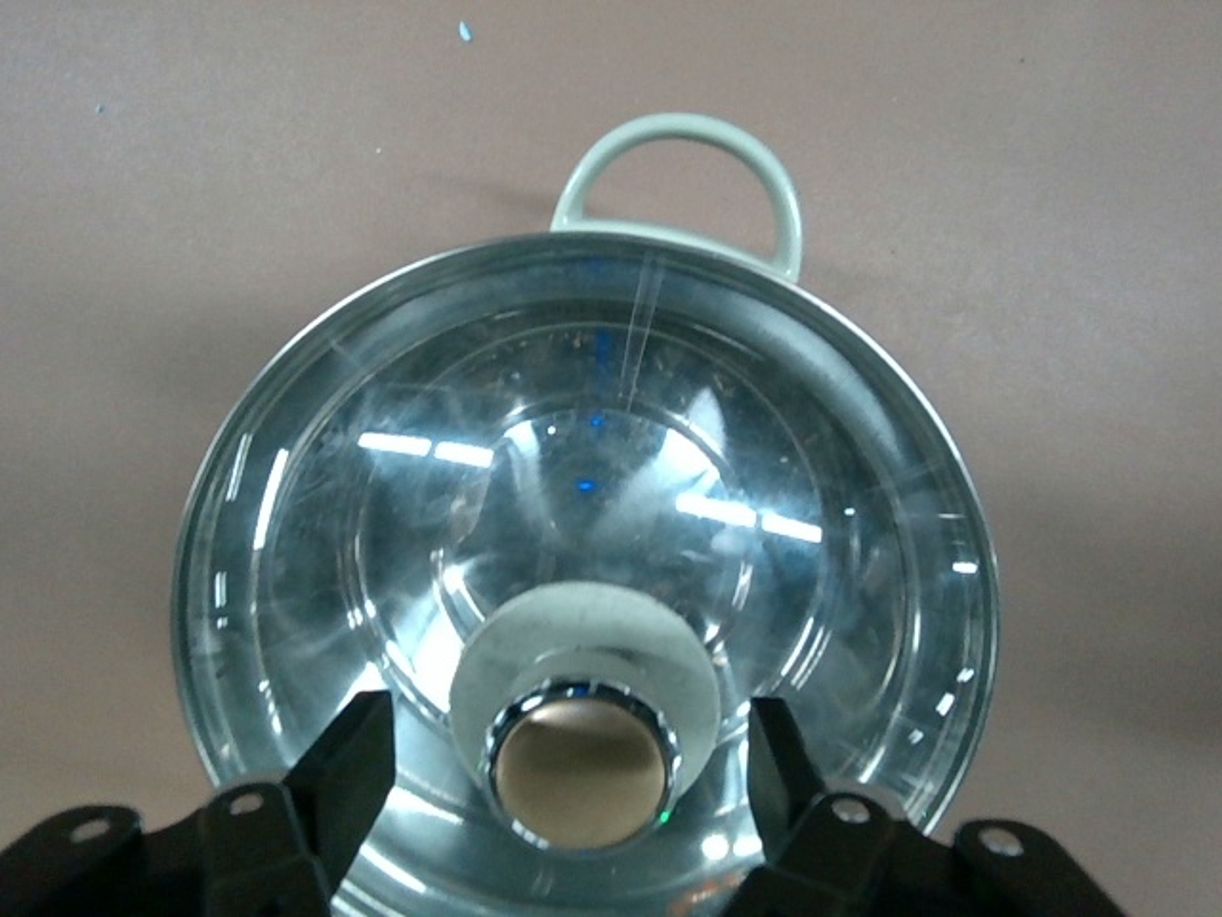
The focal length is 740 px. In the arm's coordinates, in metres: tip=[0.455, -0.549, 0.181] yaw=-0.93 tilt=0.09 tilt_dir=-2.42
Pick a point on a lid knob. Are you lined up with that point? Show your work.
Lid knob: at (573, 765)
Going straight down, the gripper lands at: (570, 746)
Gap right in the picture ≈ 0.001 m
Gap up in the picture ≈ 0.003 m
Picture right, in the arm's axes = (cos(yaw), sin(yaw)) = (cos(-0.93), sin(-0.93)) = (0.598, -0.802)
Picture up, in the arm's axes = (-sin(yaw), cos(yaw)) = (0.802, 0.598)
Move = gap right × picture right + gap up × picture up = 0.001 × (0.598, -0.802) + 0.003 × (0.802, 0.598) = (0.003, 0.001) m
New position = tip + move = (0.455, -0.549) + (0.003, 0.001) = (0.458, -0.548) m
Distance to move = √(0.003² + 0.001²) = 0.003 m
Lined up (within 0.02 m)? 0.003 < 0.02, so yes
